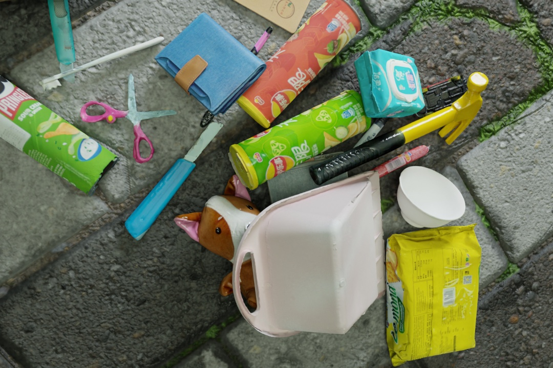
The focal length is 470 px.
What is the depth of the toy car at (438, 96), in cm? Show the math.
Edges: (417, 112), (464, 92)
Real size across the line of sight ≈ 8.7 cm
Size in the image = sqrt((464 - 417)^2 + (112 - 92)^2) = 51 px
Depth = focal length * real size / size in the image = 470 * 8.7 / 51 = 80.2 cm
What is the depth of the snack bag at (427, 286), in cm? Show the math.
Edges: (433, 228), (433, 355)
Real size across the line of sight ≈ 21.7 cm
Size in the image = 355 - 228 = 127 px
Depth = focal length * real size / size in the image = 470 * 21.7 / 127 = 80.3 cm
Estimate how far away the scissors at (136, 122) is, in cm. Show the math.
Edges: (82, 105), (151, 157)
Real size across the line of sight ≈ 12.7 cm
Size in the image = sqrt((151 - 82)^2 + (157 - 105)^2) = 86 px
Depth = focal length * real size / size in the image = 470 * 12.7 / 86 = 69.4 cm
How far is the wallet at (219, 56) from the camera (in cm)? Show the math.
Edges: (179, 33), (244, 92)
Real size across the line of sight ≈ 12.5 cm
Size in the image = sqrt((244 - 179)^2 + (92 - 33)^2) = 88 px
Depth = focal length * real size / size in the image = 470 * 12.5 / 88 = 66.8 cm
